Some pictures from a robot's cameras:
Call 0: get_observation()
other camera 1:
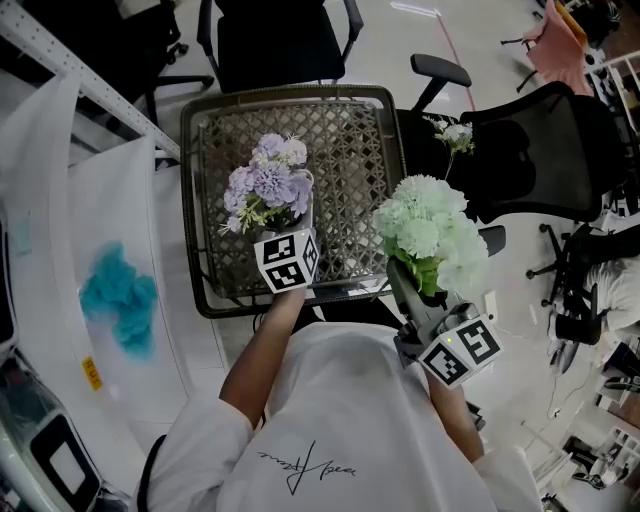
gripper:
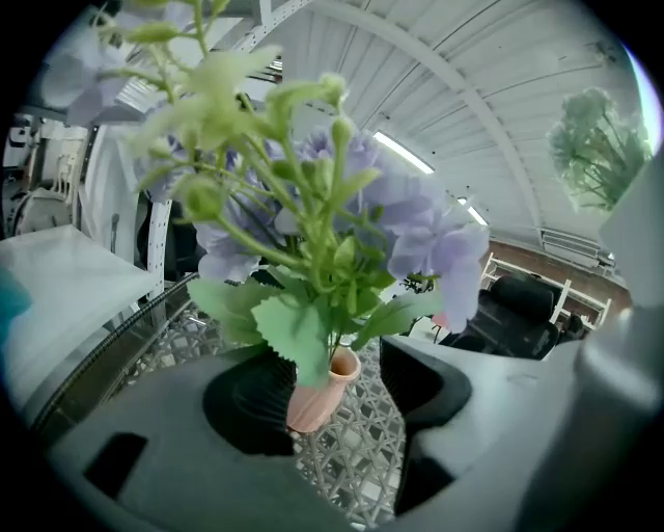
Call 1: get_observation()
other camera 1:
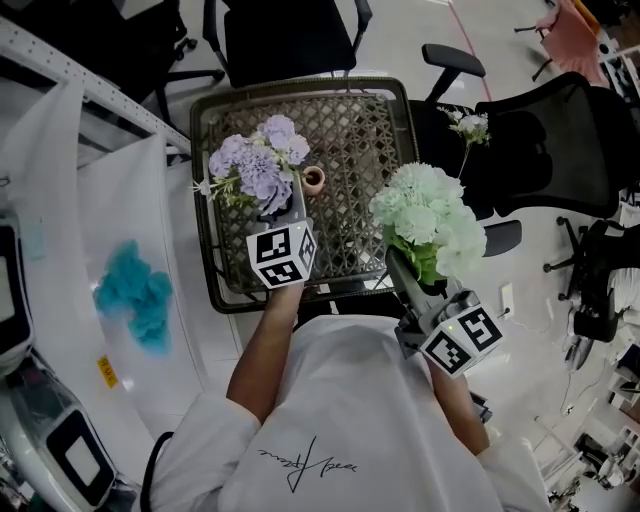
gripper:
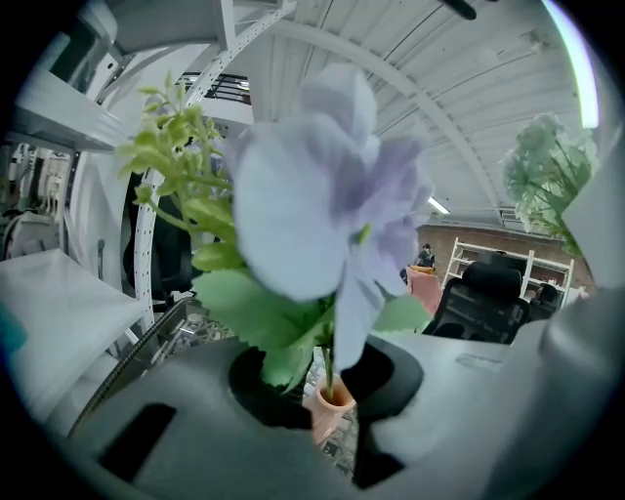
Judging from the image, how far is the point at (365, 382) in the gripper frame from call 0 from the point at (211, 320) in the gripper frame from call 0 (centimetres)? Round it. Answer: approx. 33cm
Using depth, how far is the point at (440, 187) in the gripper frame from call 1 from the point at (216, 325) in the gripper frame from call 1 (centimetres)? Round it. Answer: approx. 405cm
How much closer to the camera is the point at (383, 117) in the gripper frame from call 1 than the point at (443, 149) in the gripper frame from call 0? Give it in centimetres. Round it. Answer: 28cm
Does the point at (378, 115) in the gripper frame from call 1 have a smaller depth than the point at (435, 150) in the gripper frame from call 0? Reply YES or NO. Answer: YES
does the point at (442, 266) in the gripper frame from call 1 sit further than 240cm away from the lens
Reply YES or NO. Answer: YES
